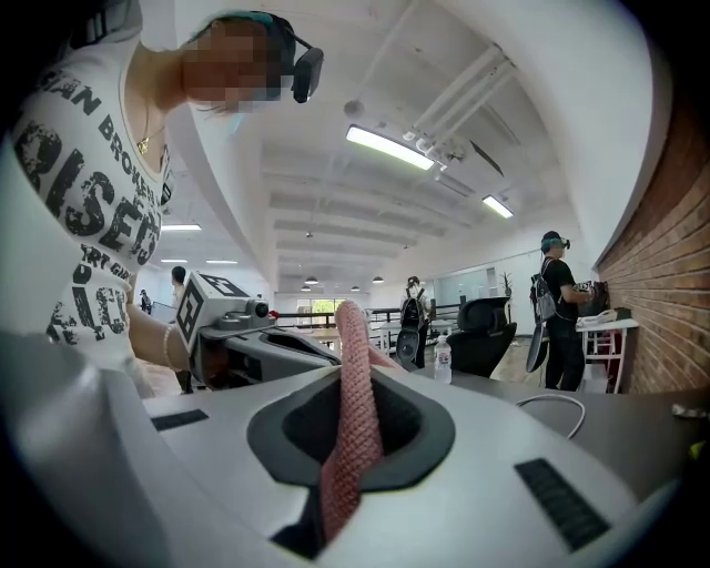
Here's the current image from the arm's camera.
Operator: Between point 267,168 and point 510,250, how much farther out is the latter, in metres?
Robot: 1.37 m
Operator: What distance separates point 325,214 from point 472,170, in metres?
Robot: 3.07 m
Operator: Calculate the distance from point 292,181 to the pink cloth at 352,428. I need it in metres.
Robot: 3.33 m
